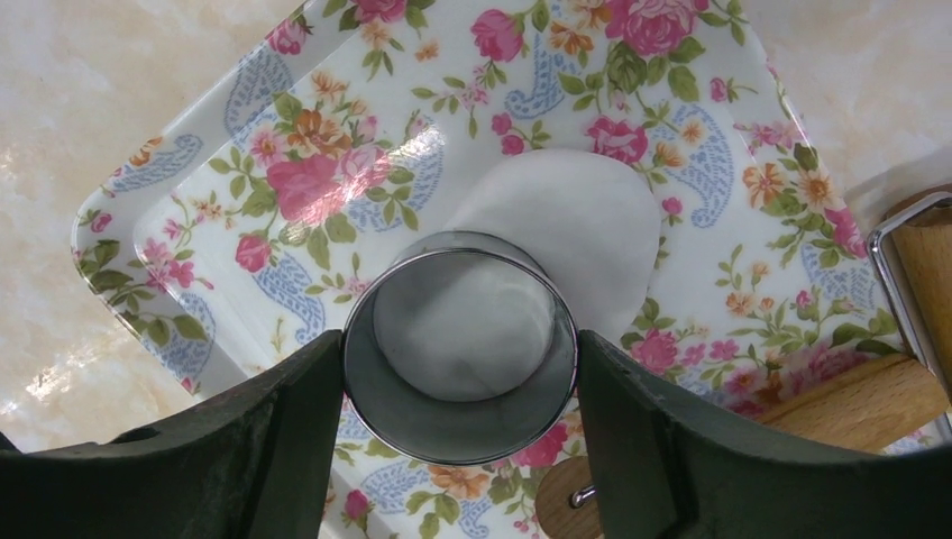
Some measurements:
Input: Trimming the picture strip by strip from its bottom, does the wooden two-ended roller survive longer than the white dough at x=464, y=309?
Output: No
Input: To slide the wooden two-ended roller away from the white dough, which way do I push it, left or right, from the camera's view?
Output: Right
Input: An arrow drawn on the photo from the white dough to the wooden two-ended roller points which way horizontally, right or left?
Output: Right
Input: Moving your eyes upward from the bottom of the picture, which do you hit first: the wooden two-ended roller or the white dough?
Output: The wooden two-ended roller
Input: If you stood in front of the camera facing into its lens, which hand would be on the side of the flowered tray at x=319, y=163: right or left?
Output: Right
